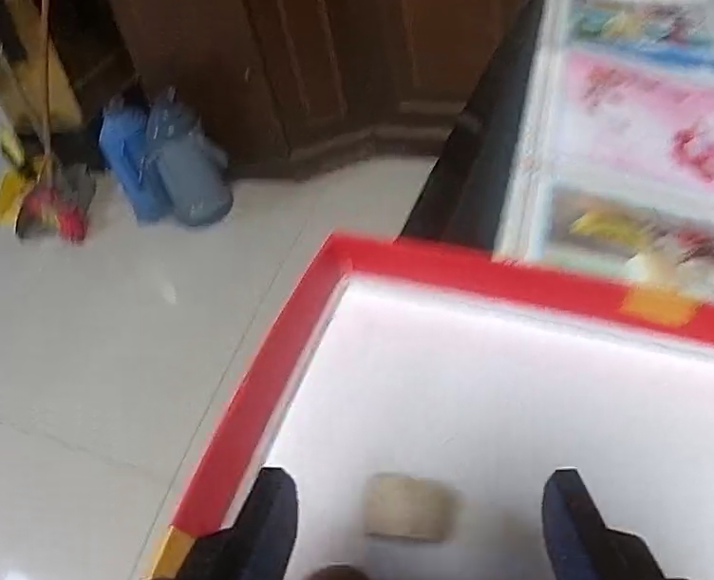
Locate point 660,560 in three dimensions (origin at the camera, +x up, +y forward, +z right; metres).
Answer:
(-0.084, 0.150, 0.093)

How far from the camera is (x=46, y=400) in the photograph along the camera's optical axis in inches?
50.80

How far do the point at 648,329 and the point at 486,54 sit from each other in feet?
4.148

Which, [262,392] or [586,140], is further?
[586,140]

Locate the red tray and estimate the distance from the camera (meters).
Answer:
[255, 439], 0.191 meters

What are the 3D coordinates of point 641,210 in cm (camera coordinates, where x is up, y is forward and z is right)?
(4.2, 26.6, 14.0)

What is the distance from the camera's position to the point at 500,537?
6.52 inches

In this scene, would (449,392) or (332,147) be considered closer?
(449,392)

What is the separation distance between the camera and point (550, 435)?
0.613 ft

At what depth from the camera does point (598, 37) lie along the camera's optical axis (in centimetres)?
39.1

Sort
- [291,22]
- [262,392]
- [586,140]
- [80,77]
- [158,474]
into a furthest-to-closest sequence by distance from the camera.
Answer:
[80,77]
[291,22]
[158,474]
[586,140]
[262,392]

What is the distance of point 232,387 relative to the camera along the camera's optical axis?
1.210 metres

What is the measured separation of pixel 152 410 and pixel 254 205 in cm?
65.4

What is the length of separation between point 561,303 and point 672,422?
6.1cm

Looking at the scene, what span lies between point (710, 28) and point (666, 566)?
17.78 inches

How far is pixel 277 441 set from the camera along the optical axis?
0.200 meters

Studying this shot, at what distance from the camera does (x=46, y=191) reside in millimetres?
1746

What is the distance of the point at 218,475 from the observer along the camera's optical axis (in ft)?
0.570
